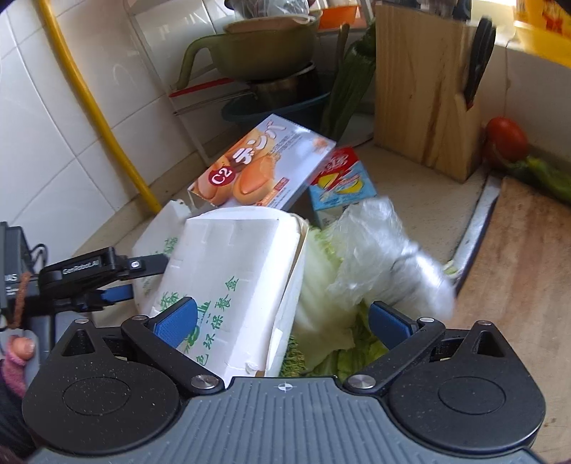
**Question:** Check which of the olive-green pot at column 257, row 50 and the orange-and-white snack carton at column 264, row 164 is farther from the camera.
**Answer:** The olive-green pot

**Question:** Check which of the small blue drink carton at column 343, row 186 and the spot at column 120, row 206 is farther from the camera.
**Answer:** The spot at column 120, row 206

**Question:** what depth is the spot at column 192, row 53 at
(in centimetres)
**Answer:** Around 29.8 cm

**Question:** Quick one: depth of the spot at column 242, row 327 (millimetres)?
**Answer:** Around 116 mm

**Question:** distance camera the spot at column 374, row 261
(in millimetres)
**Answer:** Around 133 mm

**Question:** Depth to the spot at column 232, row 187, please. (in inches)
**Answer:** Around 9.1 in

